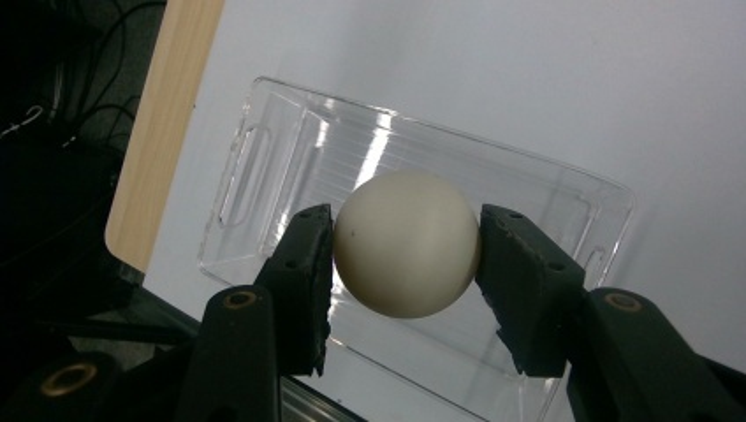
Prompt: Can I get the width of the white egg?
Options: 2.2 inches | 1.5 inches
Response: 1.5 inches

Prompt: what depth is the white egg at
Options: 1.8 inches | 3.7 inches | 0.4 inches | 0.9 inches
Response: 3.7 inches

